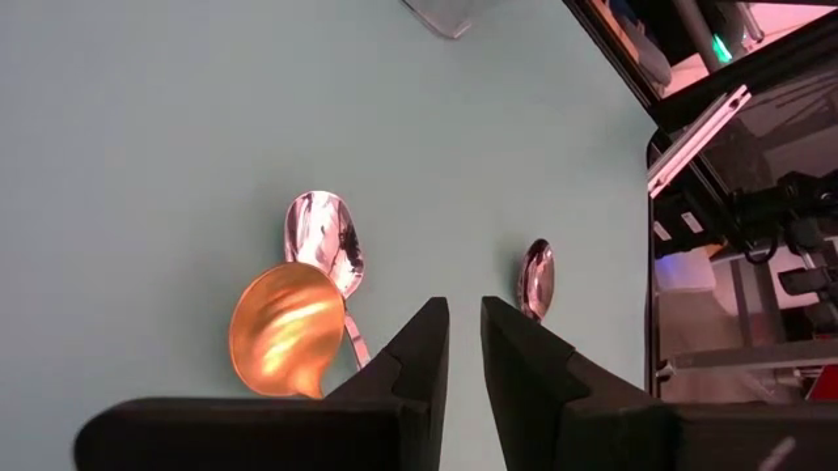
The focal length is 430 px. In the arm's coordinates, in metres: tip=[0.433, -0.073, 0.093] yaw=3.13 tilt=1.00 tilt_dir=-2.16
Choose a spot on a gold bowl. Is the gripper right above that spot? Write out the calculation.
Gold bowl: at (288, 329)
Spot straight below the gripper: (323, 354)
Gap right in the image ≈ -0.017 m
Gap up in the image ≈ 0.007 m
Image right, in the arm's axes = (cos(yaw), sin(yaw)) = (cos(3.13), sin(3.13)) = (-1.000, 0.012)
Image up, in the arm's axes = (-sin(yaw), cos(yaw)) = (-0.012, -1.000)
Move = gap right * image right + gap up * image up = -0.017 * (-1.000, 0.012) + 0.007 * (-0.012, -1.000) = (0.017, -0.007) m
Goal = tip + move = (0.433, -0.073) + (0.017, -0.007) = (0.450, -0.080) m
Length of the move = sqrt(0.017^2 + (-0.007)^2) = 0.018 m
Lined up (within 0.02 m)? 0.018 < 0.02, so yes
